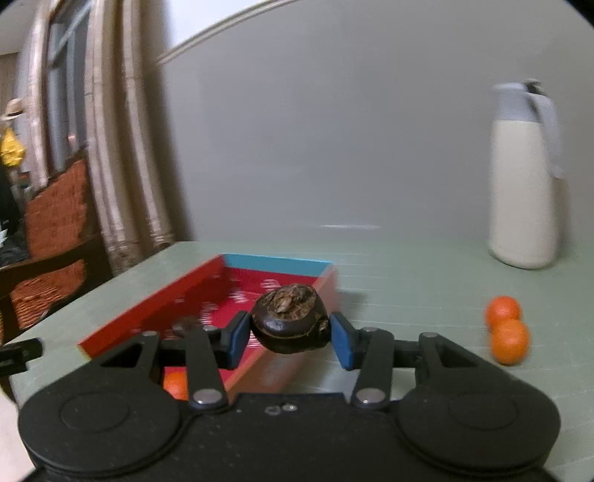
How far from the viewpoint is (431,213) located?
477 mm

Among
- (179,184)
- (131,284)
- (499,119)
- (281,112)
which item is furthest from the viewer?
(179,184)

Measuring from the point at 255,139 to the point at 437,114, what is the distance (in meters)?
0.389

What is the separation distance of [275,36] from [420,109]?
0.347 meters

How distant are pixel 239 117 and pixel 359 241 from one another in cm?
39.4

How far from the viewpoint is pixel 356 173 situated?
0.519 m

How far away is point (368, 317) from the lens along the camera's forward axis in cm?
30.1

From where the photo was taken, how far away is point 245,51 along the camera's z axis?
51.4 cm

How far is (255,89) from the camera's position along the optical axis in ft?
1.780

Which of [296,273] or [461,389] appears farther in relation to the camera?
[296,273]

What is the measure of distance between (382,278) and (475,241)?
0.757 ft

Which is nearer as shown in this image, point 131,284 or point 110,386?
point 110,386

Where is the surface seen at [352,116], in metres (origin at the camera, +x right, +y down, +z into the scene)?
(0.120, -0.262, 0.478)

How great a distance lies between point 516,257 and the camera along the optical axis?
31.0 centimetres

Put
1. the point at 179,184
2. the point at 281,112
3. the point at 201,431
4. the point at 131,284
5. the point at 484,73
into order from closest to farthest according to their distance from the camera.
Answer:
1. the point at 201,431
2. the point at 484,73
3. the point at 131,284
4. the point at 281,112
5. the point at 179,184

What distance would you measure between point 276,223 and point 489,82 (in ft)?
1.821

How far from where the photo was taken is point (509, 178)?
28.9 cm

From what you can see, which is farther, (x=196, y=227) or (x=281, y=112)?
(x=196, y=227)

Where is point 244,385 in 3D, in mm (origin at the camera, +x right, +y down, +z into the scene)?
(-31, 90, 170)

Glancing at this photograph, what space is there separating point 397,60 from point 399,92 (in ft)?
0.216

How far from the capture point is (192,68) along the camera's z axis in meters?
0.589

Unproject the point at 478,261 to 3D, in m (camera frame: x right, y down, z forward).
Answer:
(0.297, 0.015, 0.364)

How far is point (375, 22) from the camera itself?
377 mm
